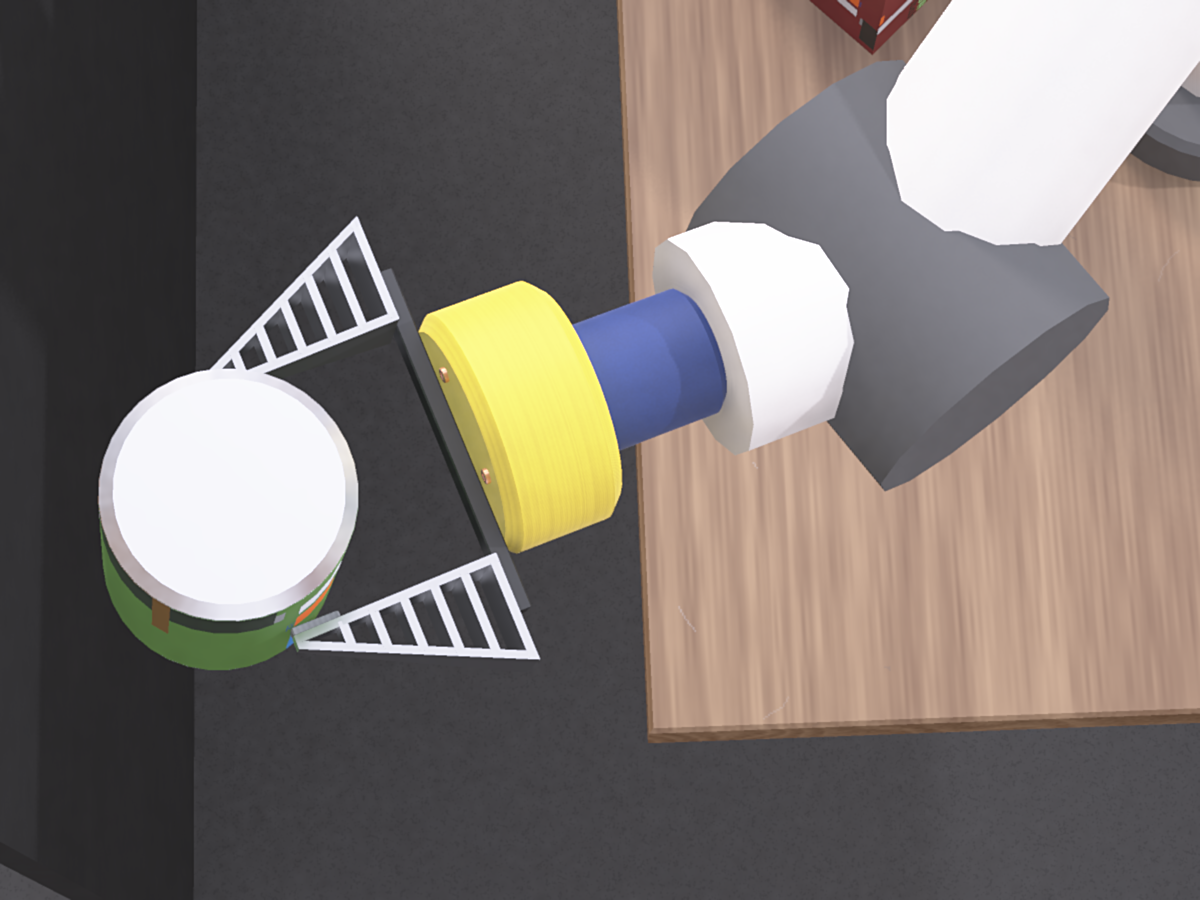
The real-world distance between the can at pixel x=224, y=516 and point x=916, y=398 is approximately 8.5in.
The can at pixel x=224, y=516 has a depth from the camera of 29.5in.
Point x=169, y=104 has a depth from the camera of 78.0in.
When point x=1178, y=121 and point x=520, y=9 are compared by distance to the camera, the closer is point x=1178, y=121.
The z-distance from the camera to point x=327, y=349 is 32.0in.
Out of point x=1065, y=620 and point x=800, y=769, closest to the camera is point x=1065, y=620.
